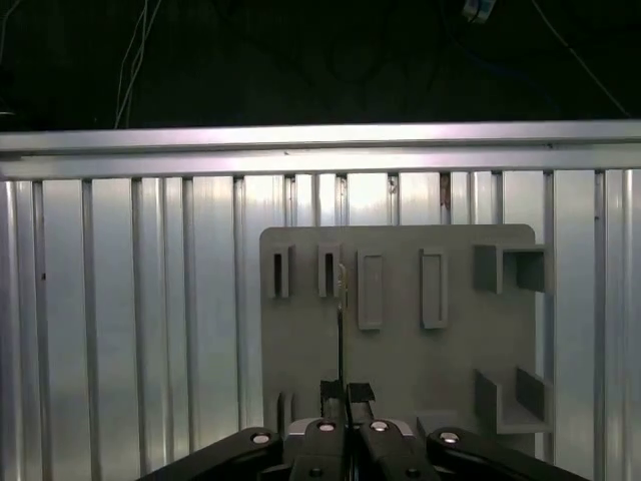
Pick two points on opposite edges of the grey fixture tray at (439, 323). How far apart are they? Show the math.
Physical size ≈ 20.5 cm
Edge pixels: (262, 338), (534, 338)
Size in the image = 534 - 262 = 272 px
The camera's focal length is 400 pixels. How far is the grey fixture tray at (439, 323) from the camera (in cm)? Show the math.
Depth = focal length · physical size / size in the image = 400 · 20.5 / 272 = 30.1 cm
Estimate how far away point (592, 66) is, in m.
1.119
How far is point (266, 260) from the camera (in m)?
0.278
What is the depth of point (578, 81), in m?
1.119
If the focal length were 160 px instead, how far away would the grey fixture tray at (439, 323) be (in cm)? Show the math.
Depth = focal length · physical size / size in the image = 160 · 20.5 / 272 = 12.1 cm
